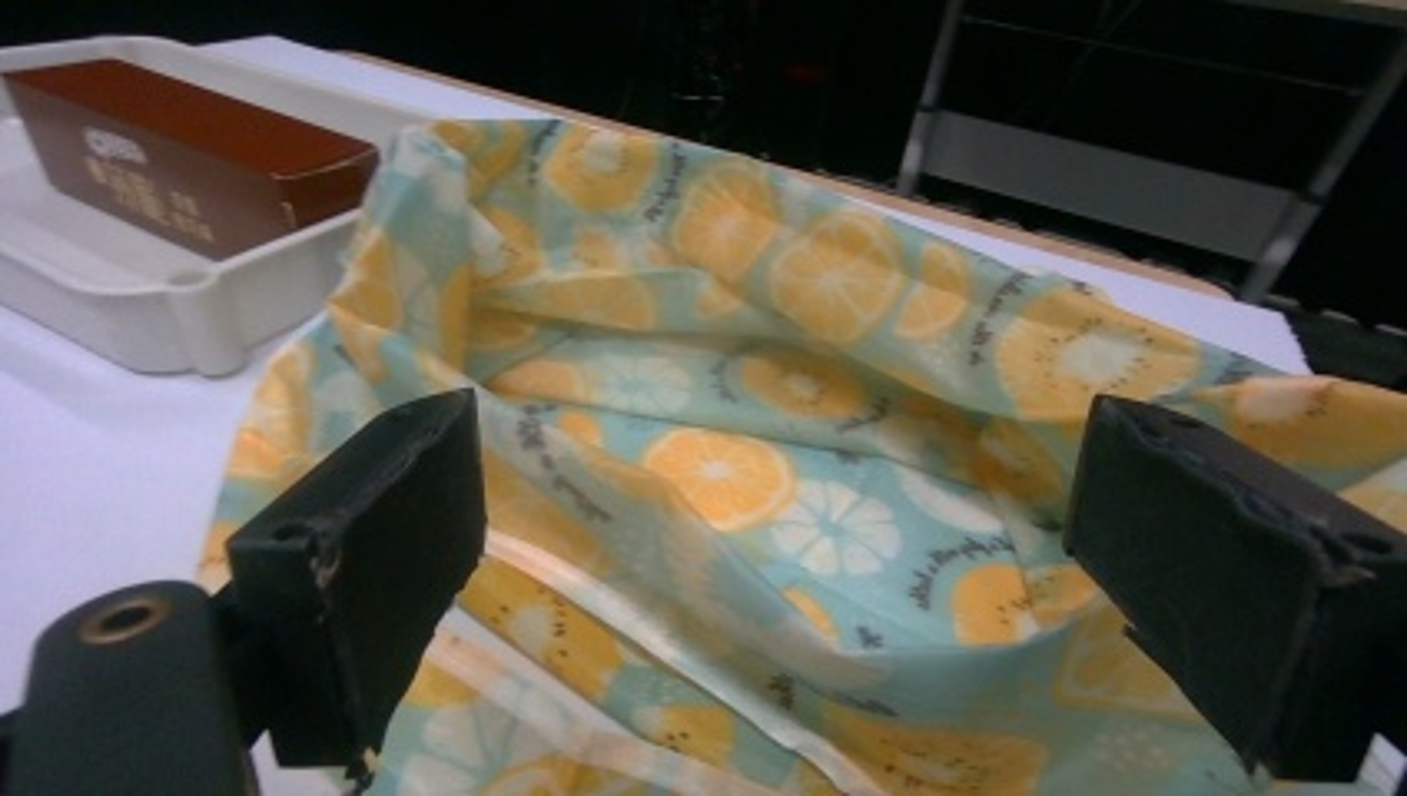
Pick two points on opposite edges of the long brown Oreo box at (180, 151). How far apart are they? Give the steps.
Physical size ≈ 6.9 cm
Endpoints: (154, 231), (202, 86)
Apparent size = √((202 − 154)² + (231 − 86)²) = 153 px
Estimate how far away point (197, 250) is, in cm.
31.7
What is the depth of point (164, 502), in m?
0.210
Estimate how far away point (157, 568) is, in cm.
19.2
